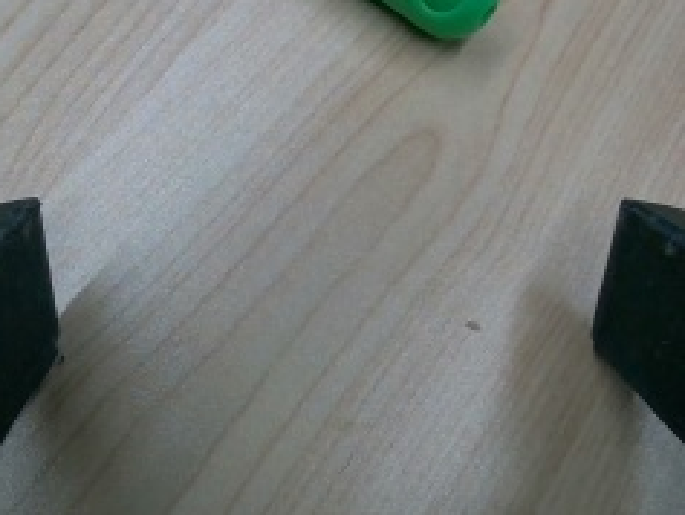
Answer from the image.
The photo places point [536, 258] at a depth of 107 millimetres.
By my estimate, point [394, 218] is 108 millimetres from the camera.
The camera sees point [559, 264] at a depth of 107 millimetres.
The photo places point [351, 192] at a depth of 109 millimetres.
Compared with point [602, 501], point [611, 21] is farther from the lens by 36 millimetres.
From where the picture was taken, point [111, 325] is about 96 millimetres away.
